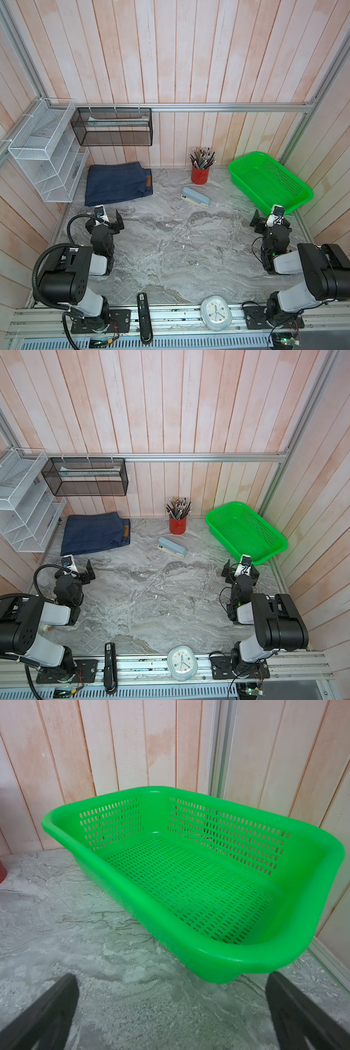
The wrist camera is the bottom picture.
<question>Horizontal alignment with the bright green perforated plastic basket located at (207, 952) requires moving which way, left or right? Reply in plain English.</question>
<answer>Right, judging by the image.</answer>
<question>With 6 cm more along my pointing direction, would I still be short of the bright green perforated plastic basket located at (207, 952)?</question>
<answer>nope</answer>
